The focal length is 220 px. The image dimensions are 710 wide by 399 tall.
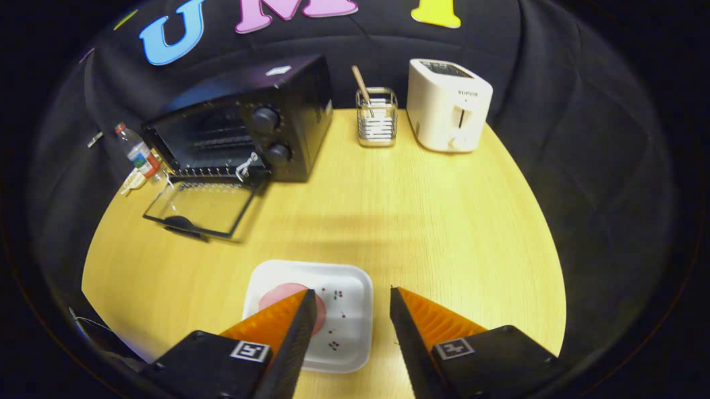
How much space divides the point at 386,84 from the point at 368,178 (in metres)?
0.382

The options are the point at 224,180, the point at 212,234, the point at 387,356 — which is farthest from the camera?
the point at 224,180

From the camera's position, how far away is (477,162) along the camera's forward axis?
1.392 feet

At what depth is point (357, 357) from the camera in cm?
21.8

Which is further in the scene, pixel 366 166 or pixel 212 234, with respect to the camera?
pixel 366 166

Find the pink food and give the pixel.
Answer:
(275, 296)

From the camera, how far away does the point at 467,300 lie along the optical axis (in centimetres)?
26.0

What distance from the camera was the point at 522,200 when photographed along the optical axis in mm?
356

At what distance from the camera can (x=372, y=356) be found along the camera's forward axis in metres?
0.222

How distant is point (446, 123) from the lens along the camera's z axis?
379 millimetres

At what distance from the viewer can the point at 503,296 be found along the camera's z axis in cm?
25.4

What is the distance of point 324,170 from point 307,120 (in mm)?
120

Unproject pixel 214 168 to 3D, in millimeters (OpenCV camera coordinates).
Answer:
(-285, -74, 380)

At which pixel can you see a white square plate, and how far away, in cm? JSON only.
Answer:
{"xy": [349, 288], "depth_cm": 28.7}

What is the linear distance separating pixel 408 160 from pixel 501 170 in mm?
216

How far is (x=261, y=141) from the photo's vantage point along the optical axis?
32.7 cm

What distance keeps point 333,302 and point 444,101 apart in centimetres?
42.5

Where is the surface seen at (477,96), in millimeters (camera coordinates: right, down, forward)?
(228, -221, 323)

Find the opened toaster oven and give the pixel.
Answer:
(241, 126)

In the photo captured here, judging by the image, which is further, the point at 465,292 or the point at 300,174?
the point at 300,174
